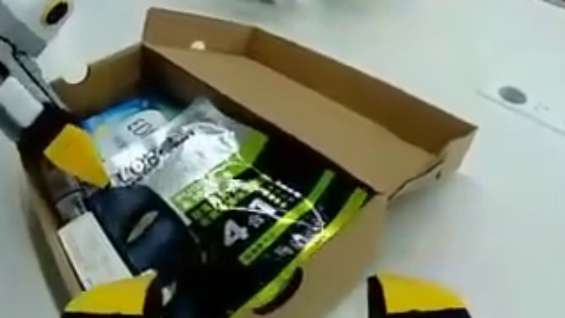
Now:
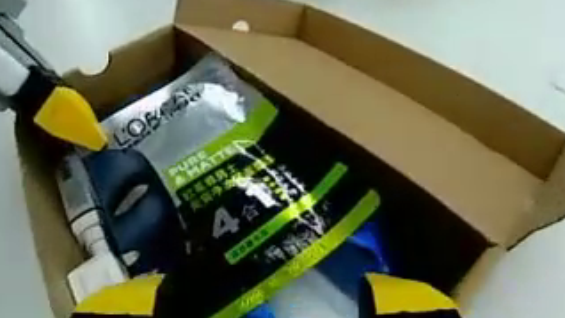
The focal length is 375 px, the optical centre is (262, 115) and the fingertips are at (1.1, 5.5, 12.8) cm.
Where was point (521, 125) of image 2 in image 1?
[424, 116]
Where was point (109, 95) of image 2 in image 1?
[88, 101]
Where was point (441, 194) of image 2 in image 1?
[351, 168]
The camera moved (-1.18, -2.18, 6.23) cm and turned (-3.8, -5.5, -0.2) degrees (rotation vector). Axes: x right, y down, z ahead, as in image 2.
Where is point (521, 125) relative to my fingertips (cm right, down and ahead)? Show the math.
Same point in image 1: (424, 116)
Lens distortion: too large to triangulate
Depth by eye ≈ 23.2 cm
Right of the camera ≈ 19.4 cm
Down from the camera ≈ 0.7 cm
Offset = (right, down, depth) − fingertips = (19.4, 0.7, 23.2) − (1.1, 5.5, 12.8) = (18.3, -4.8, 10.4) cm
Between the fingers? no
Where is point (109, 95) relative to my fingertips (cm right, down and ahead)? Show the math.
Same point in image 1: (88, 101)
Lens distortion: too large to triangulate
Depth by eye ≈ 30.1 cm
Right of the camera ≈ -13.0 cm
Down from the camera ≈ -1.8 cm
Offset = (right, down, depth) − fingertips = (-13.0, -1.8, 30.1) − (1.1, 5.5, 12.8) = (-14.1, -7.3, 17.3) cm
Between the fingers? no
